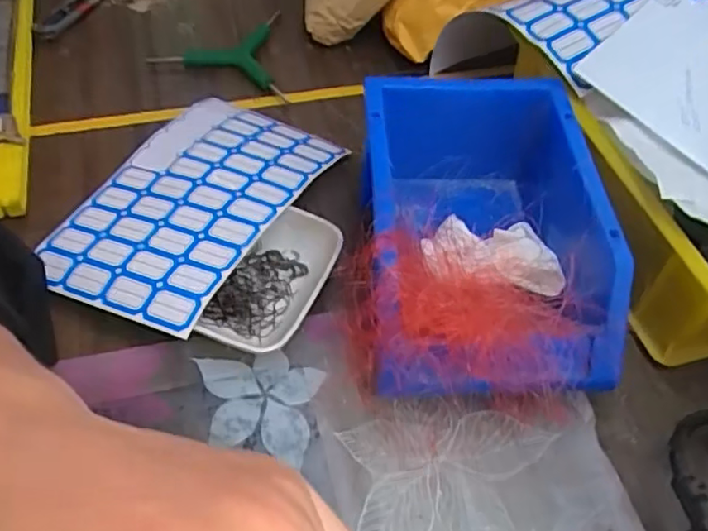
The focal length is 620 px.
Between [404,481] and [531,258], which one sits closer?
[404,481]

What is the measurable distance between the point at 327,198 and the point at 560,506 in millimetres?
228

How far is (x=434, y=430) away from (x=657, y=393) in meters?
0.13

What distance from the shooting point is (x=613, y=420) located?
32.7 cm

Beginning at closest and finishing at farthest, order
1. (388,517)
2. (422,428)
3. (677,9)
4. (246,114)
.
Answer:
1. (388,517)
2. (422,428)
3. (677,9)
4. (246,114)

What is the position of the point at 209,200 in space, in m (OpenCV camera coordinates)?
(-0.087, -0.039, 0.376)

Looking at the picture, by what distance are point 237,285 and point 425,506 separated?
0.520 ft

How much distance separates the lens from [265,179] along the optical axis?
1.290ft

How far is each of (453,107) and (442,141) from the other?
0.03m

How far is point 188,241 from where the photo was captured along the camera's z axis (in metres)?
0.35

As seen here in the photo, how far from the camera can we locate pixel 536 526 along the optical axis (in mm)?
296

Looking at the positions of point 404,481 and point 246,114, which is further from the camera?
point 246,114

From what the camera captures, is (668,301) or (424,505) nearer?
(424,505)

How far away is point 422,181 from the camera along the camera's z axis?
427mm

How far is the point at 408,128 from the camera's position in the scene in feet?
1.30

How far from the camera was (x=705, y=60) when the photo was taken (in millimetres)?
364

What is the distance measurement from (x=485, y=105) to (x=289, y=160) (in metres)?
0.13

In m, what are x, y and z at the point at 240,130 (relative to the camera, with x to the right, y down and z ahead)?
(-0.079, -0.094, 0.435)

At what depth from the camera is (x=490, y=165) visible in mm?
420

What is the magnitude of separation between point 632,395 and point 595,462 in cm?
4.7

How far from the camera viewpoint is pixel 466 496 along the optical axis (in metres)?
0.30

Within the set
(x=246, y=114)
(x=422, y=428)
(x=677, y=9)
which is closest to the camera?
(x=422, y=428)

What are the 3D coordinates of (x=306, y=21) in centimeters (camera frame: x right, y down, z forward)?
(-3.9, -20.1, 51.4)
